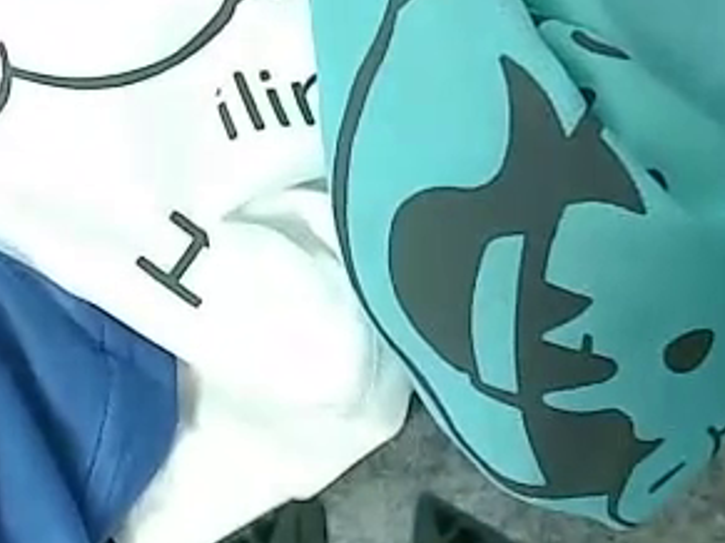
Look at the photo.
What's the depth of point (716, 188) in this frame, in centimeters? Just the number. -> 20.3
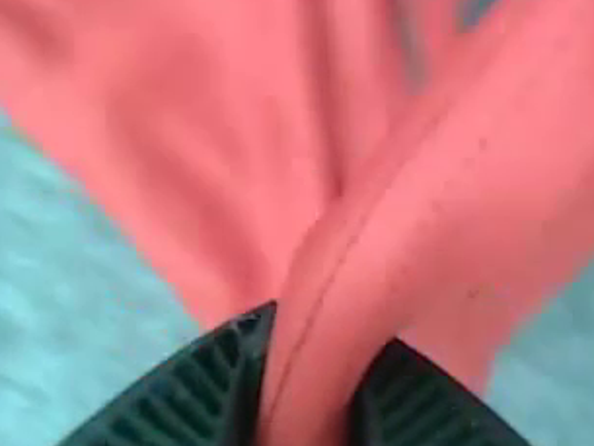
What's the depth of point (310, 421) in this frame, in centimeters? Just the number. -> 12.1
